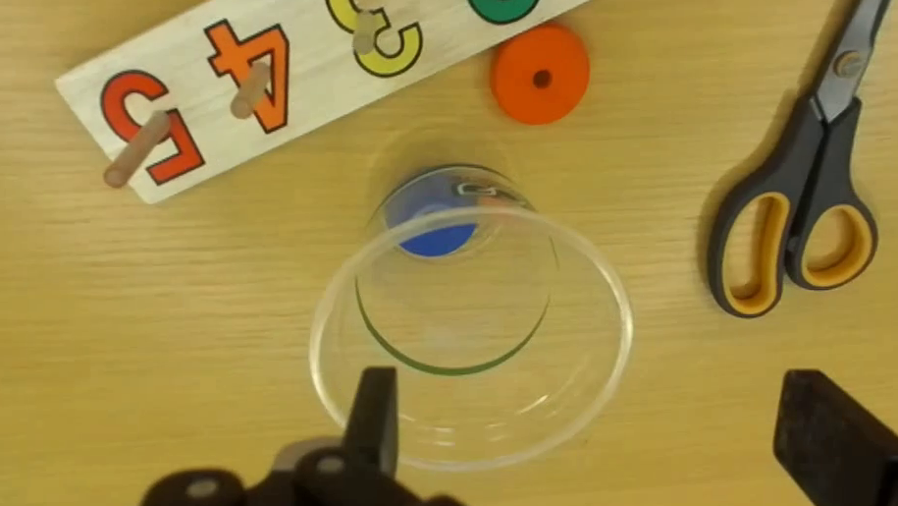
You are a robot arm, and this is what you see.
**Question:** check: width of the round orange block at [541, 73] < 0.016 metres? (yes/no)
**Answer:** no

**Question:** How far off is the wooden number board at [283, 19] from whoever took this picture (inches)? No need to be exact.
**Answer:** The wooden number board at [283, 19] sits about 10 inches away.

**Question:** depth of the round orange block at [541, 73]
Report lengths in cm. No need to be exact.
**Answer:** Estimated at 27 centimetres.

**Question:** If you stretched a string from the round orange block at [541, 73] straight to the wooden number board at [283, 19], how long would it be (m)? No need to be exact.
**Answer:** Estimated: 0.09 metres.

